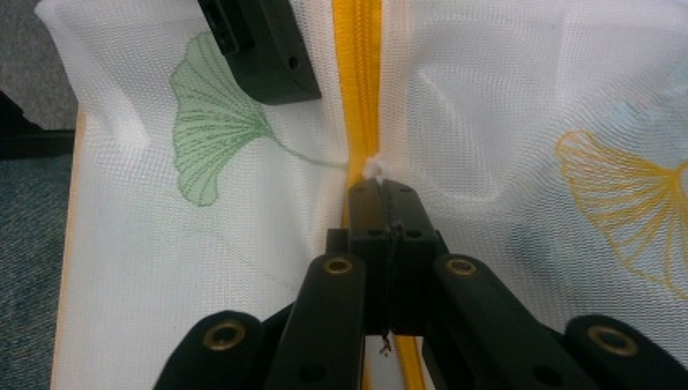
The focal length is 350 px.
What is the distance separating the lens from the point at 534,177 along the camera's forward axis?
4.17 inches

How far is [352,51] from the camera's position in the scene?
87mm

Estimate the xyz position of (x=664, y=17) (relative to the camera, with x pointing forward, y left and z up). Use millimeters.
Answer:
(120, -110, 61)

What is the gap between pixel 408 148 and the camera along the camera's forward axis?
97mm

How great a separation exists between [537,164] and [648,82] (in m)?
0.049

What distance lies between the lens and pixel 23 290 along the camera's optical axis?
166mm

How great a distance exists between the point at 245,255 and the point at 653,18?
0.154 metres

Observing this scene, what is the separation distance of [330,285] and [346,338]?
1.2 centimetres

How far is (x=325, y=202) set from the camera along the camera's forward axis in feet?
0.309

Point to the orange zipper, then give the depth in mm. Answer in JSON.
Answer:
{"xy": [357, 73], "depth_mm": 89}

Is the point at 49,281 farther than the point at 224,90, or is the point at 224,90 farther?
the point at 49,281

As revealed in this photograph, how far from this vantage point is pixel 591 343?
0.171 ft

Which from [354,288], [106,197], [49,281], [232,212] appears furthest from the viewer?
[49,281]

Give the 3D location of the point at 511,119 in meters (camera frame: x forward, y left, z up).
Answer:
(0.097, -0.047, 0.021)

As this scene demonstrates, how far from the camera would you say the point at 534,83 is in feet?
0.359

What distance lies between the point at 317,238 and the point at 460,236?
38mm

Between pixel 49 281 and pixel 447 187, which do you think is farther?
pixel 49 281

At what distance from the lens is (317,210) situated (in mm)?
93
